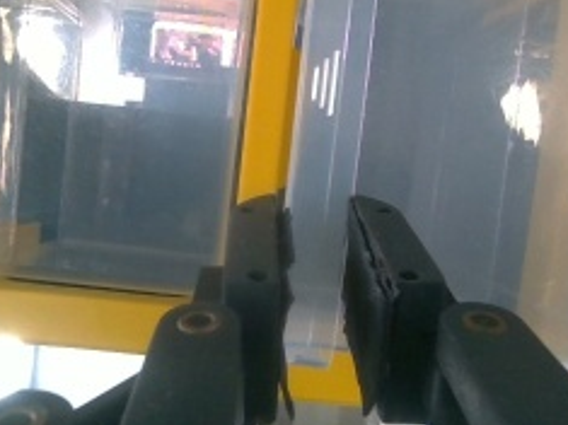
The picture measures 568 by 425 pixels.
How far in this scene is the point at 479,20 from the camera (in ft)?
0.514

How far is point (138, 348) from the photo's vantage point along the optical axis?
5.95 inches

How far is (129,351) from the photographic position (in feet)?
0.495

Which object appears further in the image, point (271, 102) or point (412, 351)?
point (271, 102)

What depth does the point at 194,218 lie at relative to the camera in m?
0.167

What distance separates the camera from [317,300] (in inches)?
3.77

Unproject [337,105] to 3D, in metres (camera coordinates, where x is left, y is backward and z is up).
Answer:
(-0.009, -0.092, 0.019)

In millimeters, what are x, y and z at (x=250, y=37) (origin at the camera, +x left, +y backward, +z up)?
(10, -157, 53)

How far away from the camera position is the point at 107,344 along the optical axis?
150mm

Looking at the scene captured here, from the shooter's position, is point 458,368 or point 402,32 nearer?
point 458,368

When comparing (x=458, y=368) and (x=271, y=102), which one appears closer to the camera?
(x=458, y=368)

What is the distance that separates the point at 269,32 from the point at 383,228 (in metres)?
0.083

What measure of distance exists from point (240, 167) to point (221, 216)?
1.8 centimetres

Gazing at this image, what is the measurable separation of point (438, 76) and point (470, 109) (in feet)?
0.047

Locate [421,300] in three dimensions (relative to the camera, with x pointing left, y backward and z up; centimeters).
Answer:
(-1.9, -7.5, -1.2)

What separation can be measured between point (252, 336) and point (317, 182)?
0.031 m

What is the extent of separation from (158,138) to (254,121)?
0.035m

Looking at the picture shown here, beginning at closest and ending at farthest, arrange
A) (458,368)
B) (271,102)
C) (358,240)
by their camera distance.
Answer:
(458,368) < (358,240) < (271,102)

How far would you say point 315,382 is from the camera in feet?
0.428

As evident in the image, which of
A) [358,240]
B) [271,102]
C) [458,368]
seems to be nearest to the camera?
[458,368]

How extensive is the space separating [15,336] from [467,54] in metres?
0.158

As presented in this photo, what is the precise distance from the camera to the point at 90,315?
14.9 centimetres

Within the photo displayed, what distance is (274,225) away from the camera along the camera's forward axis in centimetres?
9.3
